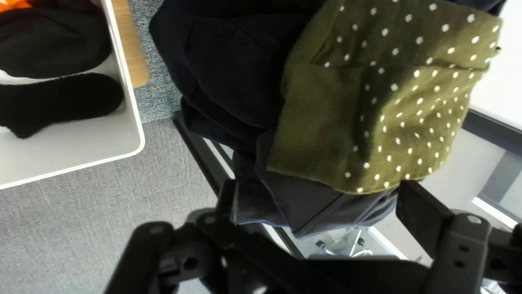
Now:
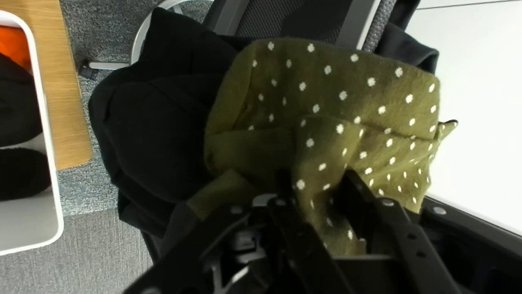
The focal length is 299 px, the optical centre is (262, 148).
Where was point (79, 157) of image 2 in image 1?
[138, 79]
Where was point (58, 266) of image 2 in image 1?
[117, 169]
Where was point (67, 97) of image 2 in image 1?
[122, 22]
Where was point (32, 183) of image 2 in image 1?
[106, 104]
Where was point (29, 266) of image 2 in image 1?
[94, 169]
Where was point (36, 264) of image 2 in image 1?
[99, 168]
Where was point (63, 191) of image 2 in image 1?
hidden
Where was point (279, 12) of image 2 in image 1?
out of view
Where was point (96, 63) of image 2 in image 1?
out of view
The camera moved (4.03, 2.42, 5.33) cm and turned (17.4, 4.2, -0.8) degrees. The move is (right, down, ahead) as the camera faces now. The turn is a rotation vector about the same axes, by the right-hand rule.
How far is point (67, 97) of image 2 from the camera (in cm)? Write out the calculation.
Same point in image 1: (122, 22)
Lens distortion: small
Without the rotation = (122, 22) rotated by (-17.4, -4.2, 0.8) degrees = (107, 115)
Parallax in x = 107 - 67 = 40 px
Pixels from centre = 107 - 262 = -155 px
Depth = (focal length * move right - pixels from centre * move ahead) / parallax = (299 * 4.03 - (-155) * 5.33) / 40 = (1204.97 - (-826.15)) / 40 = 2031.12 / 40 = 50.8 cm
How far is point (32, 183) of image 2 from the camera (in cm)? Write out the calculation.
Same point in image 1: (106, 104)
Lens distortion: small
Without the rotation = (106, 104) rotated by (-17.4, -4.2, 0.8) degrees = (77, 193)
Parallax in x = 77 - 32 = 45 px
Pixels from centre = 77 - 262 = -185 px
Depth = (focal length * move right - pixels from centre * move ahead) / parallax = (299 * 4.03 - (-185) * 5.33) / 45 = (1204.97 - (-986.05)) / 45 = 2191.02 / 45 = 48.7 cm
